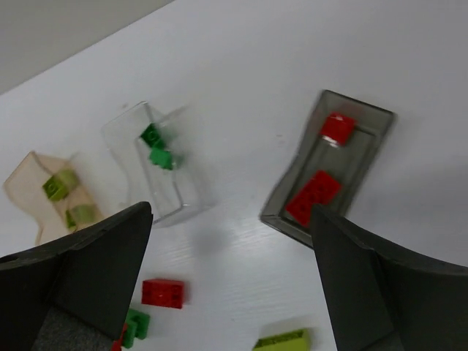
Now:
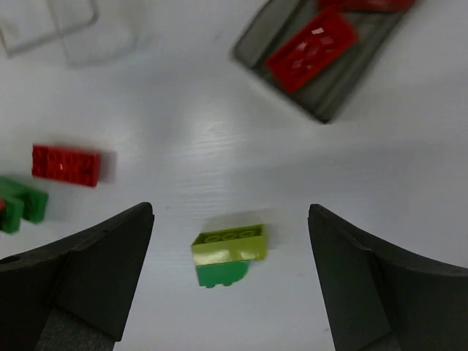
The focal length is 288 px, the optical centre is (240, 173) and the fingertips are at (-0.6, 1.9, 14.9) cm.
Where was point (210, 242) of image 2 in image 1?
[266, 345]
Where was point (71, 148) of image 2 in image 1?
[165, 281]
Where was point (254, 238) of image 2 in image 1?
[298, 340]
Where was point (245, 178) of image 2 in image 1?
[283, 292]
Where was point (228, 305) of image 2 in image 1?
out of view
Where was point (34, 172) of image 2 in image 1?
[143, 301]
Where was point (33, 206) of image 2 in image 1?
[141, 326]
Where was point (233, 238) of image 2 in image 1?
[283, 341]
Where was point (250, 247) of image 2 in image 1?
[296, 347]
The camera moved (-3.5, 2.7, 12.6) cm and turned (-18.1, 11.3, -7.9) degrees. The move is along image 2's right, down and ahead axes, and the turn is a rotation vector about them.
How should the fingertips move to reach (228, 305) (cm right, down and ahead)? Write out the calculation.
Match in image 1: out of view, so can't triangulate
Depth ≈ 28.0 cm
Right of the camera = (x - centre x) · depth / focal length = (228 - 240) · 28.0 / 288 = -1.2 cm
Down from the camera = (y - centre y) · depth / focal length = (305 - 173) · 28.0 / 288 = 12.8 cm
From the fingertips = (right, down, depth) - fingertips = (-1.2, 12.8, 28.0) - (-0.6, 1.9, 14.9) = (-0.6, 10.9, 13.1) cm
Would the fingertips close on that exact spot? no
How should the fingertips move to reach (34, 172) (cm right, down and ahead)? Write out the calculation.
Match in image 1: (143, 301)
Lens distortion: small
Without the rotation = (143, 301) rotated by (18.1, -11.3, 7.9) degrees = (74, 191)
Parallax in x = 74 - 34 = 40 px
Pixels from centre = 74 - 240 = -166 px
Depth = (focal length · move right - pixels from centre · move ahead) / parallax = (288 · (-3.5) - (-166) · 12.6) / 40 = (-1008 - (-2091.6)) / 40 = 1083.6 / 40 = 27.1 cm
Right of the camera ≈ -19.7 cm
Down from the camera ≈ 0.0 cm
From the fingertips = (right, down, depth) - fingertips = (-19.7, 0.0, 27.1) - (-0.6, 1.9, 14.9) = (-19.1, -1.9, 12.2) cm
Would the fingertips close on that exact spot? no
